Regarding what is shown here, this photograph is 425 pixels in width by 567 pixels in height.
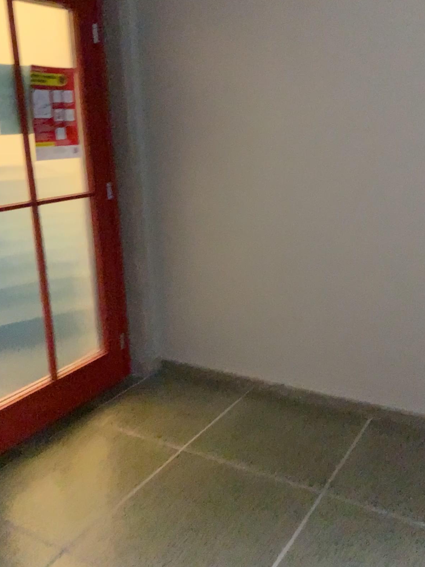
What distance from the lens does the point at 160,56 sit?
3.00m

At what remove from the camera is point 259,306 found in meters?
3.05

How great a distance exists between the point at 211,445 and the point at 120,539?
2.23ft

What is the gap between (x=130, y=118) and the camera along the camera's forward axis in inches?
122

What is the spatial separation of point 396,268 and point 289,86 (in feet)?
3.24

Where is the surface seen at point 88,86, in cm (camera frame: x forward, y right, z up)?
(288, -63, 99)

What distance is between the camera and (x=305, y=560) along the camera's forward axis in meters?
1.91

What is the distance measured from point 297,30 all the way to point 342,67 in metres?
0.28

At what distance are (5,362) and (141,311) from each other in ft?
3.14

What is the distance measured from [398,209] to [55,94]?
167 cm

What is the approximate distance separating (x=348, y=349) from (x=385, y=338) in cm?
21

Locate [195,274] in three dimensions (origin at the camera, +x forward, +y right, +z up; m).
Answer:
(3.23, -0.10, 0.05)

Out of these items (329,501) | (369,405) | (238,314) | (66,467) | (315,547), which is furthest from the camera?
(238,314)

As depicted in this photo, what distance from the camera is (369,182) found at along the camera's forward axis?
2.58 meters

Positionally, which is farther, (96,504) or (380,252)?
(380,252)

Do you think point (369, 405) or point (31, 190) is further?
point (369, 405)

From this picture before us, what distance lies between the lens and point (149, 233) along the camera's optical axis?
10.9ft

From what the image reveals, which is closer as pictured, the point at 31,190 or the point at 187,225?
the point at 31,190

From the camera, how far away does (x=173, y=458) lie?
253 cm

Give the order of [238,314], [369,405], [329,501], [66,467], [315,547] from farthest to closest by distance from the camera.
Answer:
[238,314] > [369,405] > [66,467] > [329,501] > [315,547]

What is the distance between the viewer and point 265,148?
111 inches

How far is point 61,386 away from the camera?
9.58 ft

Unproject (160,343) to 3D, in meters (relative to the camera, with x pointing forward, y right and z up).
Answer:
(3.50, -0.32, -0.37)
